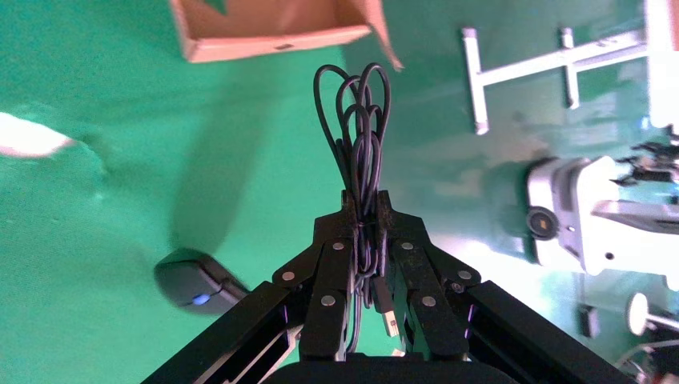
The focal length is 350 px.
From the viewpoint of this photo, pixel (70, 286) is 28 centimeters away.
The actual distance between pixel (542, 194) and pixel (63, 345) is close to 66 centimeters.
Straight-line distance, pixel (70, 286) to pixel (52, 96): 15 centimeters.
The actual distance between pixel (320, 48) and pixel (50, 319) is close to 35 centimeters.
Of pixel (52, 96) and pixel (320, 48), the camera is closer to pixel (52, 96).
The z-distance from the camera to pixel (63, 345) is 28 centimeters.
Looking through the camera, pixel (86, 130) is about 28 centimeters away.
